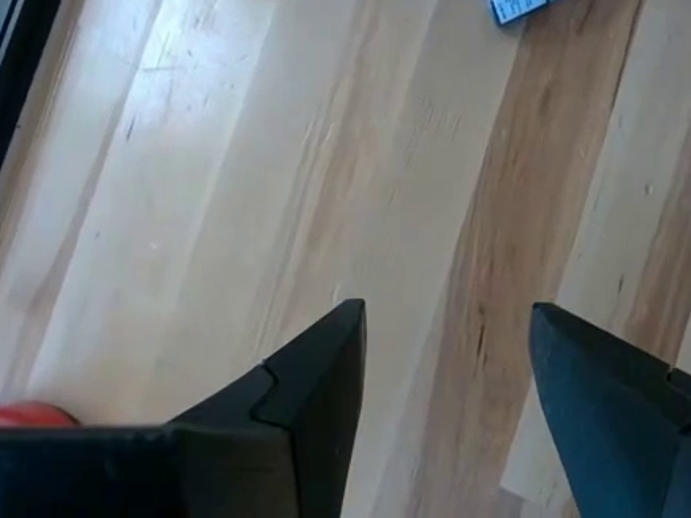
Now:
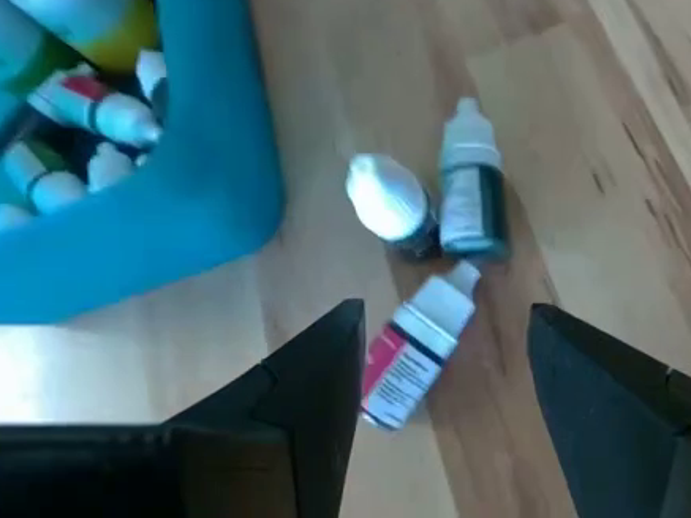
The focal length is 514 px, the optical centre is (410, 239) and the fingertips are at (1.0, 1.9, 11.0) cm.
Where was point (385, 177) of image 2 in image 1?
out of view
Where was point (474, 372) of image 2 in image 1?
[563, 22]
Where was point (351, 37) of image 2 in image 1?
out of view
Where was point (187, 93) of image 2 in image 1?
out of view
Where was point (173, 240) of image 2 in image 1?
out of view
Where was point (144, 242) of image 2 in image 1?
out of view
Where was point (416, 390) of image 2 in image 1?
[523, 4]
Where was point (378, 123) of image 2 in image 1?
out of view
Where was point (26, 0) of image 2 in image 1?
out of view
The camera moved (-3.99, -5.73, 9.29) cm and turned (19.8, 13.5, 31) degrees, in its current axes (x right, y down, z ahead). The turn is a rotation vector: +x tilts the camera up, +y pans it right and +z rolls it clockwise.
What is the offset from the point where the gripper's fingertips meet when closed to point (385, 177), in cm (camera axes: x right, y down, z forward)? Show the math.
Match in image 1: out of view, so can't triangulate
Depth ≈ 12.6 cm
Right of the camera = (x - centre x) * depth / focal length = (385 - 410) * 12.6 / 514 = -0.6 cm
Down from the camera = (y - centre y) * depth / focal length = (177 - 239) * 12.6 / 514 = -1.5 cm
From the fingertips = (right, down, depth) - fingertips = (-0.6, -1.5, 12.6) - (1.0, 1.9, 11.0) = (-1.6, -3.4, 1.6) cm
Between the fingers? no
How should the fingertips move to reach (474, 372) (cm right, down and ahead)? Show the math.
Match in image 1: (563, 22)
Lens distortion: small
Corrected for the turn = (563, 22) rotated by (-19.8, -13.5, -31) degrees = (360, 195)
Shift in y = 195 - 372 = -177 px
Pixels from centre = 195 - 239 = -44 px
Depth = (focal length * move down - pixels from centre * move ahead) / shift = (514 * (-5.73) - (-44) * 9.29) / (-177) = (-2945.22 - (-408.76)) / (-177) = -2536.46 / (-177) = 14.3 cm
Right of the camera = (x - centre x) * depth / focal length = (474 - 410) * 14.3 / 514 = 1.8 cm
Down from the camera = (y - centre y) * depth / focal length = (372 - 239) * 14.3 / 514 = 3.7 cm
From the fingertips = (right, down, depth) - fingertips = (1.8, 3.7, 14.3) - (1.0, 1.9, 11.0) = (0.8, 1.8, 3.3) cm
Between the fingers? no
